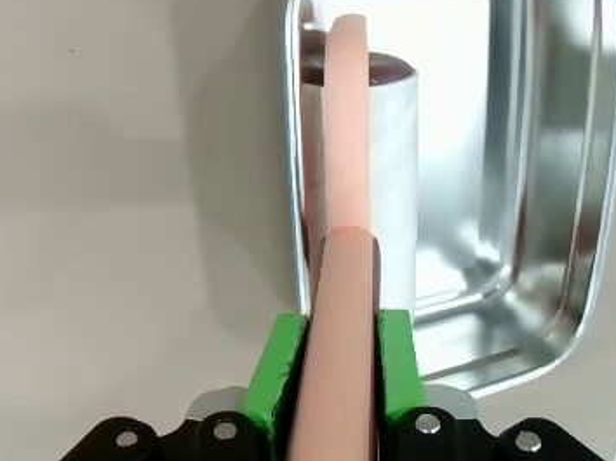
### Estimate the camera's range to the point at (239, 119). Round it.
The z-distance from the camera to the point at (239, 119) is 23 centimeters.

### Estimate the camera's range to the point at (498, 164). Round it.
The z-distance from the camera to the point at (498, 164) is 27 centimeters.

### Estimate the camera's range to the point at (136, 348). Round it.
The z-distance from the camera to the point at (136, 348) is 26 centimeters.

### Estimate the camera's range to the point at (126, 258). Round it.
The z-distance from the camera to the point at (126, 258) is 24 centimeters.

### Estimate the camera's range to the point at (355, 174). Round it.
The z-distance from the camera to the point at (355, 174) is 17 centimeters.

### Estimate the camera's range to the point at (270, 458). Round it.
The z-distance from the camera to the point at (270, 458) is 11 centimeters.

